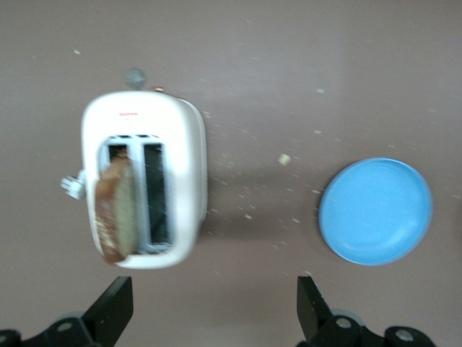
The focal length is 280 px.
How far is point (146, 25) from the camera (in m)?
0.456
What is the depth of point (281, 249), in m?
0.531
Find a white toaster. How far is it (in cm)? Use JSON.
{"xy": [184, 144], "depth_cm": 33.7}
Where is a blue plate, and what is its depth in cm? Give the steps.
Location: (375, 210)
Endpoints: (358, 264), (392, 159)
Size in pixels = √((392 − 358)² + (264 − 159)²) = 110 px
Actual size ≈ 20.2 cm
Depth = focal length × actual size ÷ size in pixels = 280 × 20.2 ÷ 110 = 51.4 cm
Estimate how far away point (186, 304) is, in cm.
54.7
